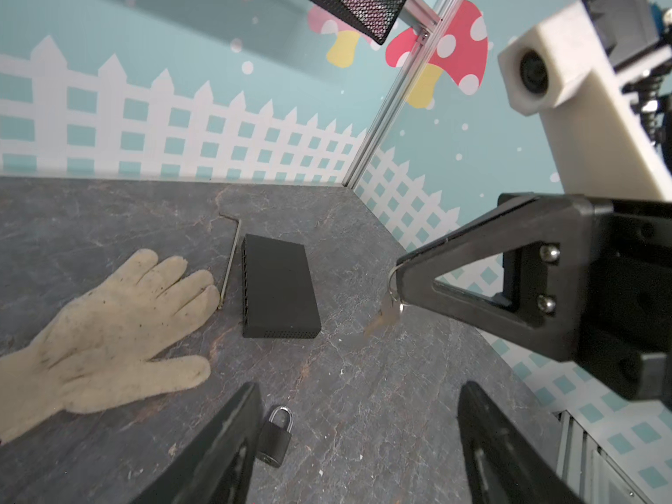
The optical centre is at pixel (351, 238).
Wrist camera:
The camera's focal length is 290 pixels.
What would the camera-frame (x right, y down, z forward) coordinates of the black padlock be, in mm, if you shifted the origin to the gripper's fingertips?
(-85, 148, 200)
